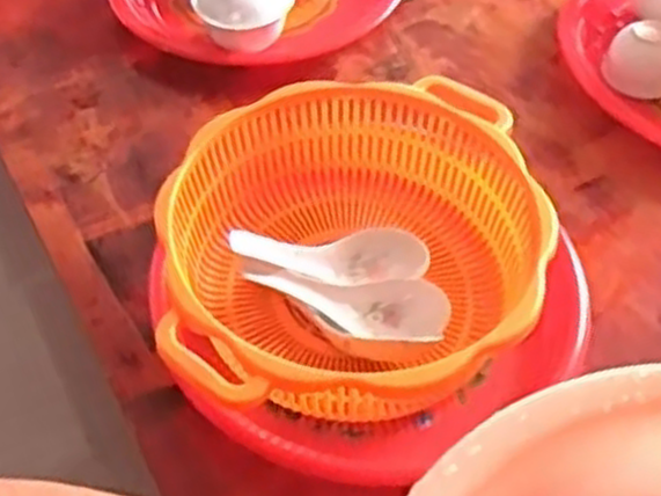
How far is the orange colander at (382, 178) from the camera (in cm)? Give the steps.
Opposite edges: (157, 234), (560, 234)
Actual size ≈ 24.4 cm
Apparent size = 560 - 157 = 403 px
Focal length ≈ 900 px
Distance = focal length · actual size / apparent size = 900 · 24.4 / 403 = 54.5 cm
